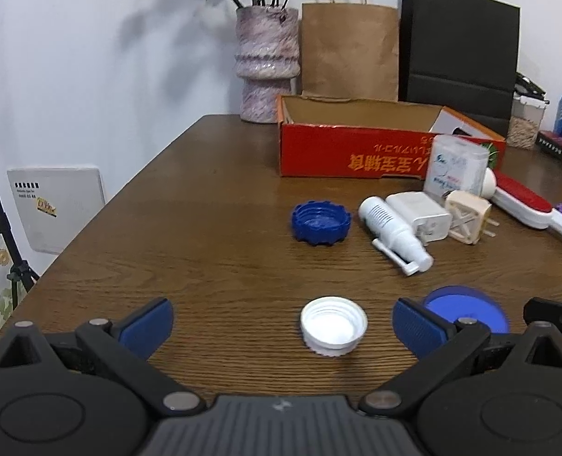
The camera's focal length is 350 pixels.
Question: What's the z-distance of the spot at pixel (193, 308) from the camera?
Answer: 0.236m

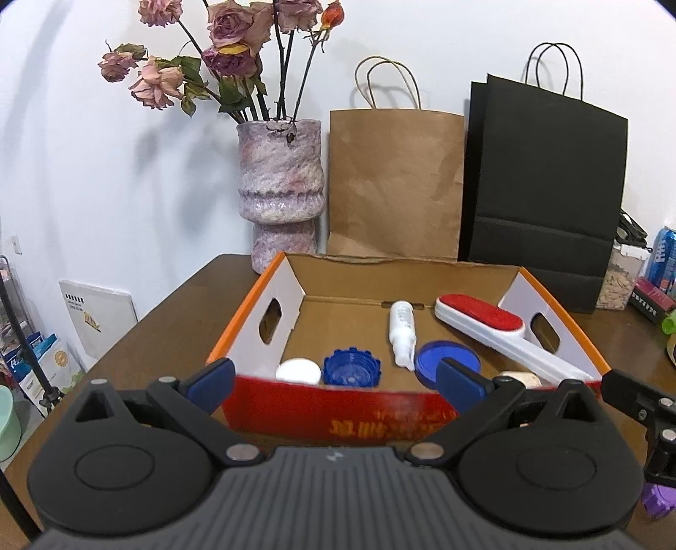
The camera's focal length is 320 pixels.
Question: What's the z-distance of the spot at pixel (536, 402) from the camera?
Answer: 0.079m

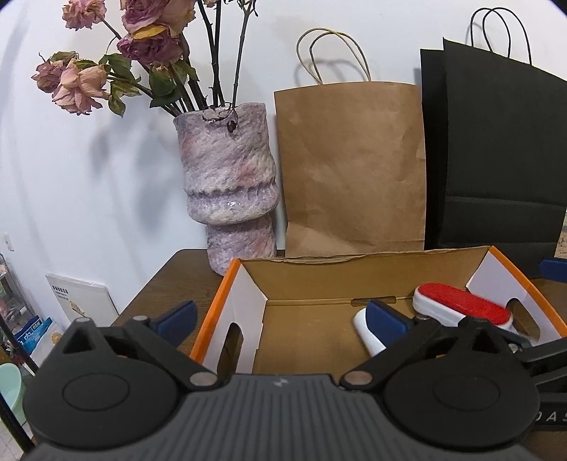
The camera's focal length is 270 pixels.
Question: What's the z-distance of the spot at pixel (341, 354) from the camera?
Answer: 0.245m

